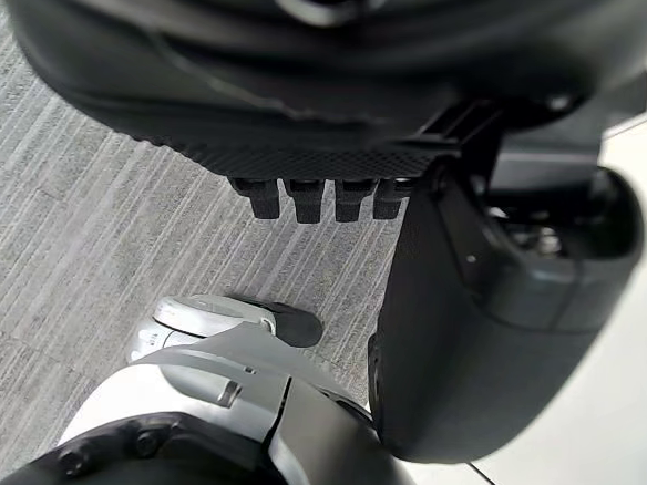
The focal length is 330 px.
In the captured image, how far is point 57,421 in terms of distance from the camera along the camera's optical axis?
0.525 m

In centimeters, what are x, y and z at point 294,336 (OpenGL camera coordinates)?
(-5.0, -16.0, -55.6)

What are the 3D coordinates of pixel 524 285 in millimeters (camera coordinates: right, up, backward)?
(26, -6, -43)

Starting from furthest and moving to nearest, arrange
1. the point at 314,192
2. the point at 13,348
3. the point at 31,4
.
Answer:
the point at 13,348 > the point at 314,192 > the point at 31,4

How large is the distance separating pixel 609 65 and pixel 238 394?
10.2 centimetres

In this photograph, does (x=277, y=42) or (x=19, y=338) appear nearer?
(x=277, y=42)

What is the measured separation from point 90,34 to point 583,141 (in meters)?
0.066

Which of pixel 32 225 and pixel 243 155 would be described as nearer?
pixel 243 155

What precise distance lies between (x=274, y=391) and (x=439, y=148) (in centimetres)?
7.8

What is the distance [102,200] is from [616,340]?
692mm

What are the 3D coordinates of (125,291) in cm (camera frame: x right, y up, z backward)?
(-32.9, -8.3, -55.4)

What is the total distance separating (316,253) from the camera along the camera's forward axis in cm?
60.3

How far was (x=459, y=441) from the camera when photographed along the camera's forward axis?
67 mm

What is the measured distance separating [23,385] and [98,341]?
130 mm

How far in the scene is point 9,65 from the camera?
55.0cm

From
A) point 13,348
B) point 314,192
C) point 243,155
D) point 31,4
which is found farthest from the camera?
point 13,348

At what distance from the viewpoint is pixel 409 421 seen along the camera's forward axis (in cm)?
7.0

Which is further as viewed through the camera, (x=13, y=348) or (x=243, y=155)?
(x=13, y=348)

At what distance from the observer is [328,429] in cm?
9.4

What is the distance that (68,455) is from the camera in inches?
2.84

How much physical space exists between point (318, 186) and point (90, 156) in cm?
60.2

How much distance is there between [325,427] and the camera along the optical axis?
9.4 cm

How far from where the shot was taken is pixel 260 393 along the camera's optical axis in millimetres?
93
